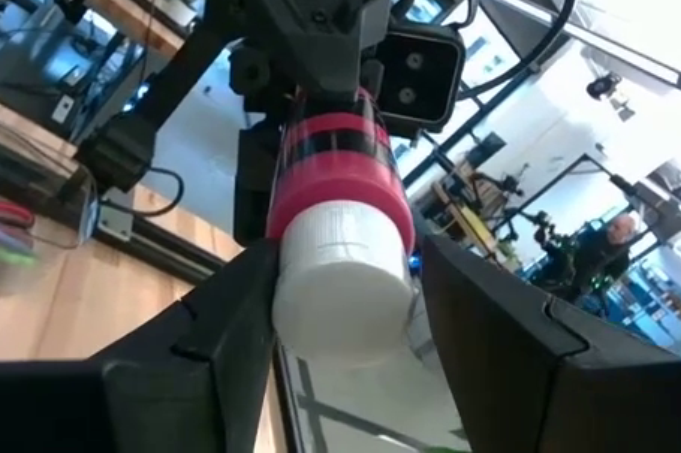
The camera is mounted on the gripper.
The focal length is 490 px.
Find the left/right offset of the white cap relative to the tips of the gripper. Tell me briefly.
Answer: Maybe 0.5 cm to the left.
